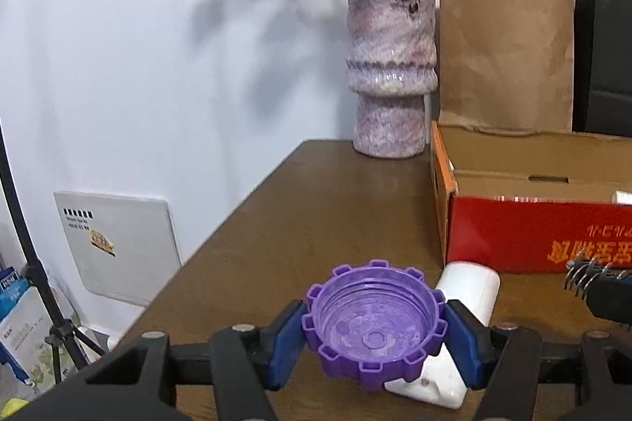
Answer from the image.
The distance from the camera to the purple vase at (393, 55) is 524 mm.
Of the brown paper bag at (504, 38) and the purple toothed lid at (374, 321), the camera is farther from the brown paper bag.
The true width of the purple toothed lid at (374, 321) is 48 mm.
